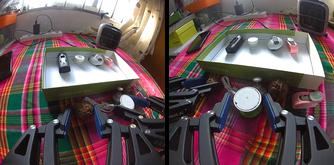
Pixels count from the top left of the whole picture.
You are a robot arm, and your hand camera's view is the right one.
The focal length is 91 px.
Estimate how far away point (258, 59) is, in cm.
19.2
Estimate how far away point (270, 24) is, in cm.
32.3
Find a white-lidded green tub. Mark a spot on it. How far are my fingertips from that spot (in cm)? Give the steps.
Where the fingertips would meet: pixel (247, 97), depth ≈ 12.9 cm
White-lidded green tub: pixel (247, 100), depth ≈ 10.3 cm
Forward = object depth - fingertip depth = 10.3 - 12.9 = -2.6 cm
Right of the fingertips ≈ 0.1 cm
Down from the fingertips ≈ -0.3 cm
Total distance = √(forward² + right² + down²) = √((-2.6)² + 0.1² + (-0.3)²) = 2.6 cm
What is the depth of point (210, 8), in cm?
48.8
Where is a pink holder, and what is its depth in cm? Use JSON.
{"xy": [304, 100], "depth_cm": 9.8}
